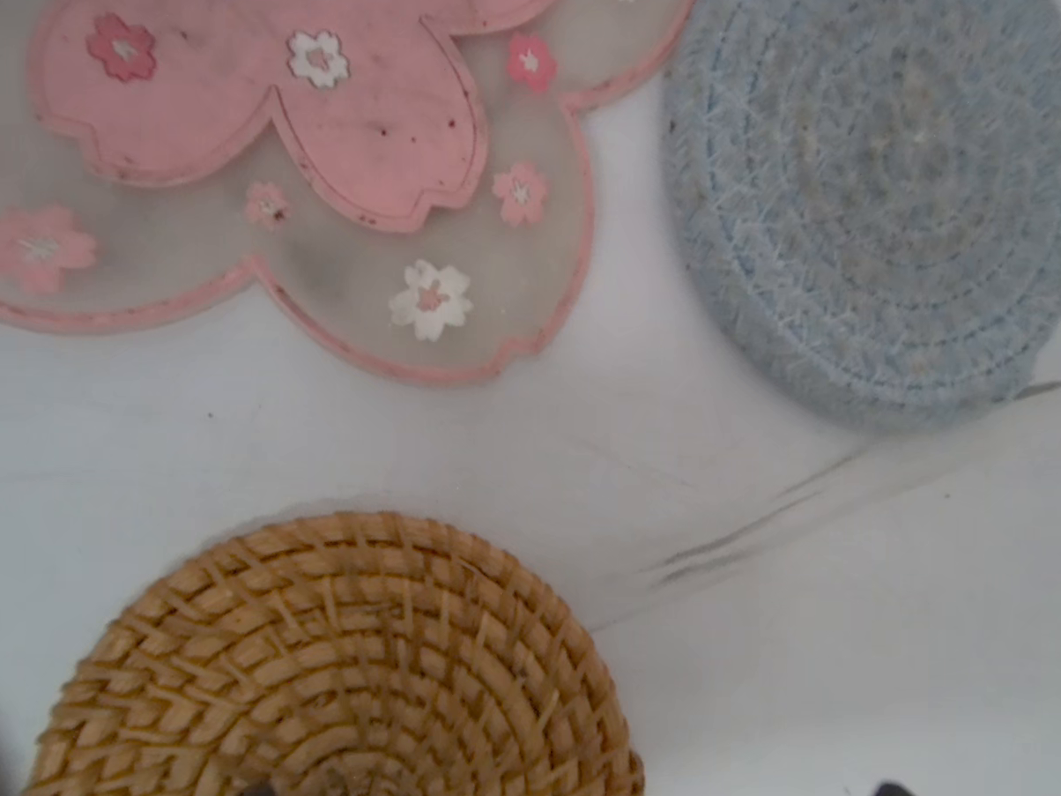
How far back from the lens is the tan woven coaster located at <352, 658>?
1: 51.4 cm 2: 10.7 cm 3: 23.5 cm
2
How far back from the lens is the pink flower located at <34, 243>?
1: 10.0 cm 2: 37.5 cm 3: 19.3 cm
1
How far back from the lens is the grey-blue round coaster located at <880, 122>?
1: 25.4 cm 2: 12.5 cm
2
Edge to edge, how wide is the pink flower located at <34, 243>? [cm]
1.5 cm.
